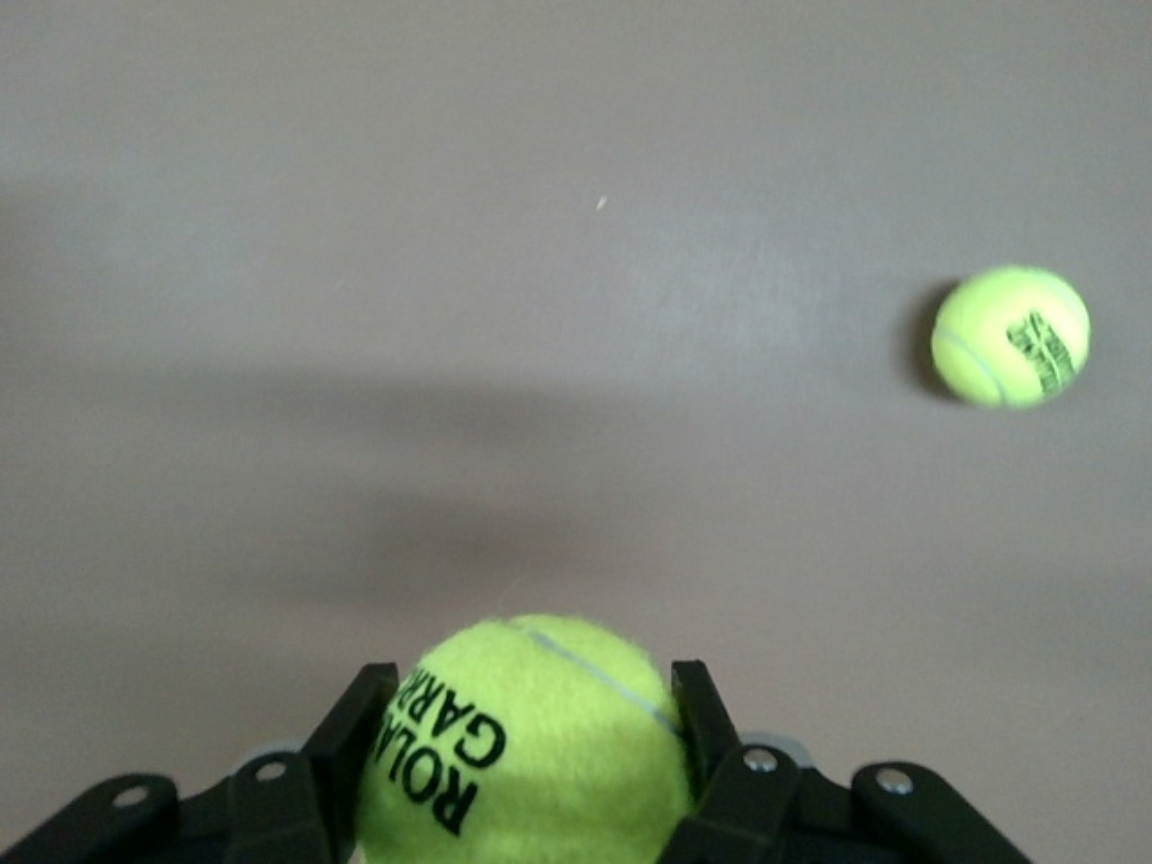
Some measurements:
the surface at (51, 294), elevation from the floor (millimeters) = 0
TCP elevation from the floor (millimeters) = 238
